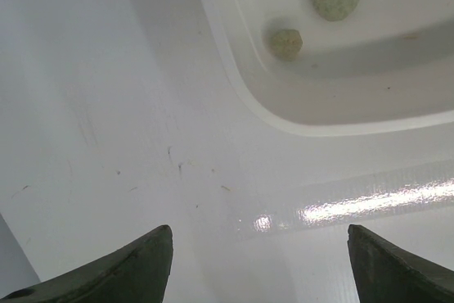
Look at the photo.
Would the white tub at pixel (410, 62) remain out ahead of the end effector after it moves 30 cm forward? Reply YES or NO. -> NO
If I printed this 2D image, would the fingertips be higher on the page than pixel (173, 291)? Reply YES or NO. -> YES
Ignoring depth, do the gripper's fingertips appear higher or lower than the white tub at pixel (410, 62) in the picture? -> lower
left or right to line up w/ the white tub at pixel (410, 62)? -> right
